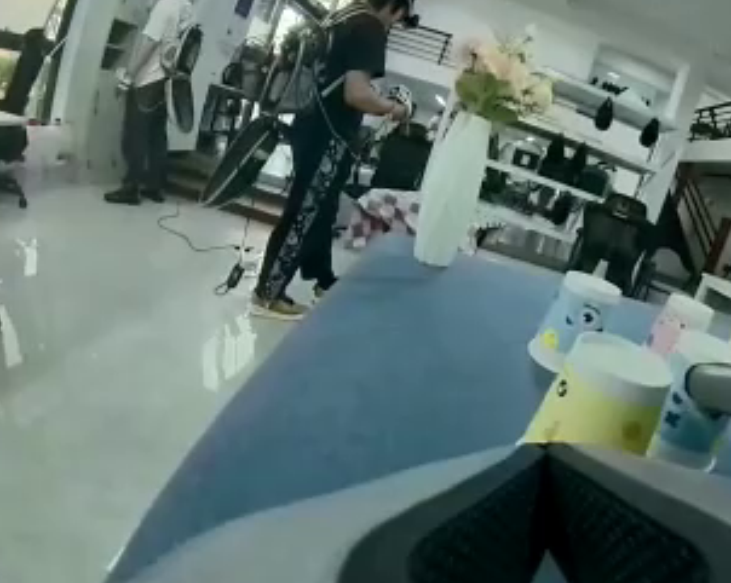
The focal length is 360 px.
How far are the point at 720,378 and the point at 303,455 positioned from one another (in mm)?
220

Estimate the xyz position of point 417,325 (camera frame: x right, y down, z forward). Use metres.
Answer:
(0.045, 0.031, 0.333)

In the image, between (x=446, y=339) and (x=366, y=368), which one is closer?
(x=366, y=368)

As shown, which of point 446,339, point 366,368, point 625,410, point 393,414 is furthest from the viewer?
point 446,339

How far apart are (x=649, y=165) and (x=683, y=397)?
10.918 ft

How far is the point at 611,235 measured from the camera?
197.9cm

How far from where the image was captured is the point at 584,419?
0.137 meters

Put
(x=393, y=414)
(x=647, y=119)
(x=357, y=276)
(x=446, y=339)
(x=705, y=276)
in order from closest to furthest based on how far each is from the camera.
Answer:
(x=393, y=414), (x=446, y=339), (x=357, y=276), (x=705, y=276), (x=647, y=119)

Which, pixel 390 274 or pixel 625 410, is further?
pixel 390 274

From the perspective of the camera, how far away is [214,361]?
160.3 centimetres

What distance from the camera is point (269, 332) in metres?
1.864

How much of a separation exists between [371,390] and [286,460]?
0.249 feet

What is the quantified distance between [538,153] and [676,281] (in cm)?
189.3

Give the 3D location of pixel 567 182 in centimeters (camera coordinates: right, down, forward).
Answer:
(155.5, -89.9, 252.6)

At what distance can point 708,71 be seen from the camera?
205.9cm

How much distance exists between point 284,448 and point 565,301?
9.41 inches

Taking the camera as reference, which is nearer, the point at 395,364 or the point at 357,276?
the point at 395,364

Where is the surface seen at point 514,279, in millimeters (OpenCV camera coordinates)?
(224, -18, 531)

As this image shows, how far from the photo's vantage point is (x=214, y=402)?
1.402 m

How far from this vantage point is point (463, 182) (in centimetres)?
46.1

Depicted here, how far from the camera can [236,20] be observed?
4.400 m

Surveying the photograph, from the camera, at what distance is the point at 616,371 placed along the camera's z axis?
13.1 centimetres

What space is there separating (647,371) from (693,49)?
4147 millimetres
